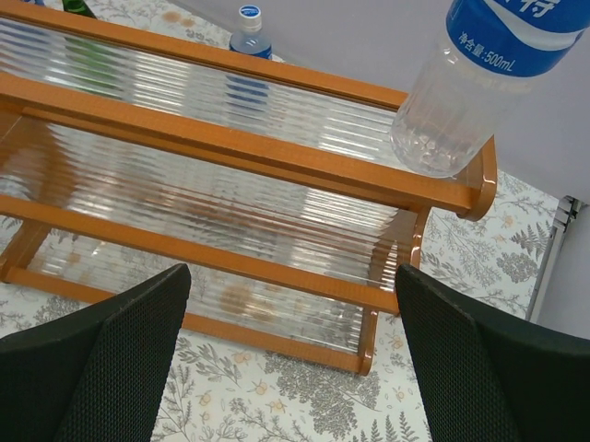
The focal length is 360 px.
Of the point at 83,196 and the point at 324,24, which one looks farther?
the point at 324,24

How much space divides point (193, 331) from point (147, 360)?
37.3 cm

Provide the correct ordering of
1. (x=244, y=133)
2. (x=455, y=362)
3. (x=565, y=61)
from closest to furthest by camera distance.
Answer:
(x=455, y=362), (x=244, y=133), (x=565, y=61)

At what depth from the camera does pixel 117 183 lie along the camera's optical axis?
22.40 inches

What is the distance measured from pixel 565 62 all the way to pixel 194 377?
0.672 metres

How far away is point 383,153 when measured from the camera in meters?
0.278

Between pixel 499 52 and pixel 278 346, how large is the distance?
38.7 cm

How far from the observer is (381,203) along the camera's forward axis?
417 mm

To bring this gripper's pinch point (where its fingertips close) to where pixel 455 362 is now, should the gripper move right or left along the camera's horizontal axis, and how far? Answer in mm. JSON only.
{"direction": "right", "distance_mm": 43}

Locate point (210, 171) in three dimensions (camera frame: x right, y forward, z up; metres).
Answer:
(-0.140, 0.601, 0.088)

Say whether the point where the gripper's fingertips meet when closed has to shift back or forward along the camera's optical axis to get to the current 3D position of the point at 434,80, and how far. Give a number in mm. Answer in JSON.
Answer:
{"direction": "forward", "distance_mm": 72}

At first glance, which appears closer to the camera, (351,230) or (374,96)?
(374,96)

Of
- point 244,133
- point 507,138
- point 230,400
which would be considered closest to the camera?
point 244,133

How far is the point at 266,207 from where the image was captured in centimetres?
57.8

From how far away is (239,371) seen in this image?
0.459 meters

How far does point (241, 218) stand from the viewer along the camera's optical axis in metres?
0.563

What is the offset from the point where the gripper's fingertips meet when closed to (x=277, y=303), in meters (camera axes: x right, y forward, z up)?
(-0.024, 0.355, -0.090)

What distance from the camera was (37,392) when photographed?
62 mm

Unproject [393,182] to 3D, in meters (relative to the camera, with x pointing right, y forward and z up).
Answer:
(0.070, 0.259, 0.030)

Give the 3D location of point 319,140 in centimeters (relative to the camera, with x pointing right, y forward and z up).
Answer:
(1.8, 27.7, 6.5)

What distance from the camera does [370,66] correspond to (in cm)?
69.3

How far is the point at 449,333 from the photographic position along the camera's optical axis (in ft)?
0.317

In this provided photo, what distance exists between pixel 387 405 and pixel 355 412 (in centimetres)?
4.3

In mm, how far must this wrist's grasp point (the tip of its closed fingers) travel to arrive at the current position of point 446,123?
153

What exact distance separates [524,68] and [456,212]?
0.107 m

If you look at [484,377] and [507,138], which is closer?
[484,377]

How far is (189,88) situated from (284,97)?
0.077m
